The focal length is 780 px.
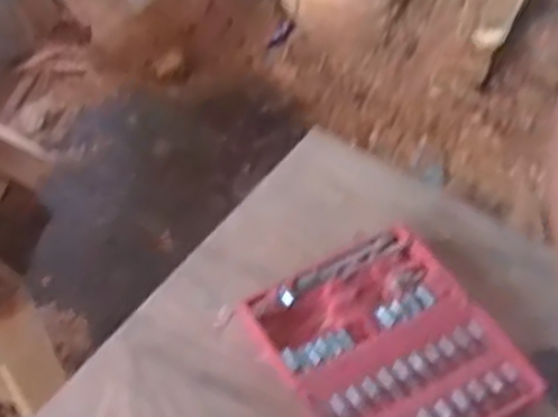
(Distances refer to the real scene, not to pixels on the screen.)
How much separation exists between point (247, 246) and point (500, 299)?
0.995 feet

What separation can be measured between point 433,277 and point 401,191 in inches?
6.45

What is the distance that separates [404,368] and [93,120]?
5.087 ft

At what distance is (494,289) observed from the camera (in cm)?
94.3

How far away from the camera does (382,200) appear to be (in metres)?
1.030

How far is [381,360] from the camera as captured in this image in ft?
2.844

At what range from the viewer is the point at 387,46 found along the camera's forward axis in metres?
2.167

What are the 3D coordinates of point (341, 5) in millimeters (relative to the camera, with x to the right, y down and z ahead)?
(168, -551, 2160)

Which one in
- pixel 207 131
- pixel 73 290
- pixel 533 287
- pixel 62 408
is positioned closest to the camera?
pixel 62 408

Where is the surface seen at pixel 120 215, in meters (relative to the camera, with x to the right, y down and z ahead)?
(-0.403, 0.018, 1.972)

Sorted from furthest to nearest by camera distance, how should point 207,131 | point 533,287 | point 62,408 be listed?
point 207,131
point 533,287
point 62,408

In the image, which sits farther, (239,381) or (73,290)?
(73,290)

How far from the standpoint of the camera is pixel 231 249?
965 mm

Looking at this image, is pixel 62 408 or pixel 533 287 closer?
pixel 62 408

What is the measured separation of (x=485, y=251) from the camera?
3.287ft

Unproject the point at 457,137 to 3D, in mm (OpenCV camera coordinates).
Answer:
(458, -183, 2071)

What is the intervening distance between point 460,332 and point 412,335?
0.176 ft

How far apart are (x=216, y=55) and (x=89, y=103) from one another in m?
0.408

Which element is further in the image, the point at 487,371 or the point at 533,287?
the point at 533,287

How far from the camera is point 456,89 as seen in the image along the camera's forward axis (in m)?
2.103

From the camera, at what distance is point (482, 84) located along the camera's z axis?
82.96 inches

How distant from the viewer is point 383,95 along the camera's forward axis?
2.124 m

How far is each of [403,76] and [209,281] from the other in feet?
4.441
